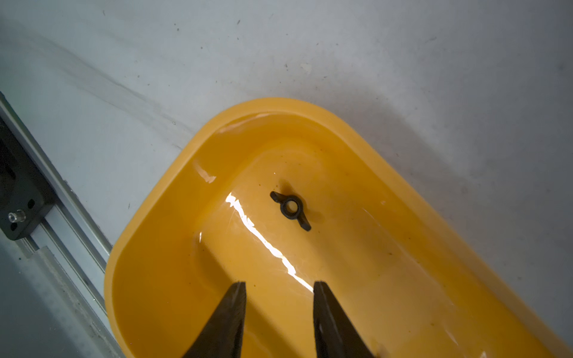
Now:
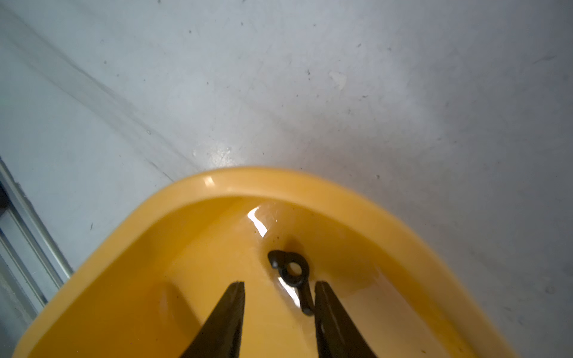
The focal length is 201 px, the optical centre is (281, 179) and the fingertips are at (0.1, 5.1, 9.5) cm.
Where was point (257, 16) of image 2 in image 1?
[248, 32]
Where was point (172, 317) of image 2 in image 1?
[199, 268]
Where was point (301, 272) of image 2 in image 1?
[297, 208]
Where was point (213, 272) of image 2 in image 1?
[229, 223]
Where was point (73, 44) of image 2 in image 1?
[113, 66]
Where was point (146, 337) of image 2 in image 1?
[182, 282]
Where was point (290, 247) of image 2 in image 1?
[287, 191]
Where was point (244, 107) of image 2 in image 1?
[244, 95]
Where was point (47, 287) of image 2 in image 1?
[90, 268]
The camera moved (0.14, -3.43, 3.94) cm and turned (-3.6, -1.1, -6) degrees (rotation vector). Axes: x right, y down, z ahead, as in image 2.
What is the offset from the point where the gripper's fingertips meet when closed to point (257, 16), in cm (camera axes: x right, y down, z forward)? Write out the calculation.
In image 1: (248, 32)
Lens distortion: small, but non-square pixels can throw off triangulation
Depth by eye ≈ 9.6 cm
Right of the camera ≈ -1.1 cm
Down from the camera ≈ -7.3 cm
Offset = (right, down, depth) − fingertips = (-1.1, -7.3, 9.6) − (0.1, 5.1, 9.5) = (-1.2, -12.4, 0.1) cm
Would the fingertips close on that exact spot? no
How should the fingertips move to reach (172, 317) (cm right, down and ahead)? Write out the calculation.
In image 1: (199, 268)
Lens distortion: small
With the camera's turn undone = (199, 268) rotated by (3.6, 1.1, 6) degrees = (197, 244)
Parallax in y = 244 − 317 = -73 px
Pixels from centre = 244 − 179 = 65 px
Depth = (focal length × move down − pixels from centre × move ahead) / parallax = (201 × (-3.43) − 65 × 3.94) / (-73) = (-689.43 − 256.1) / (-73) = -945.53 / (-73) = 13.0 cm
Right of the camera ≈ -7.1 cm
Down from the camera ≈ 8.4 cm
Offset = (right, down, depth) − fingertips = (-7.1, 8.4, 13.0) − (0.1, 5.1, 9.5) = (-7.2, 3.3, 3.5) cm
Would the fingertips close on that exact spot? no
